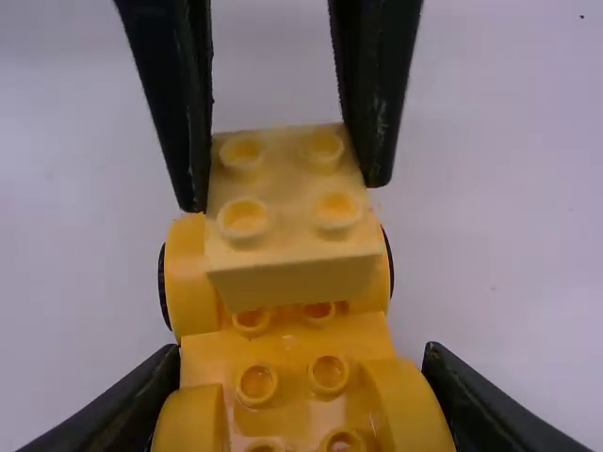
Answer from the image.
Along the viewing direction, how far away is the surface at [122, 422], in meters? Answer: ~0.064 m.
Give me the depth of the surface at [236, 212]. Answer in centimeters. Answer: ~6.9 cm.
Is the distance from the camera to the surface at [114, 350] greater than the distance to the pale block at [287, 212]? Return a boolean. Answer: True
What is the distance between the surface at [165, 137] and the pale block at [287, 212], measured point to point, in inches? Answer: ~1.0 in.
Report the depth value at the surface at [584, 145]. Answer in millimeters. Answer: ~174 mm.
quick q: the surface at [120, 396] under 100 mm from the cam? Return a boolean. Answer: True
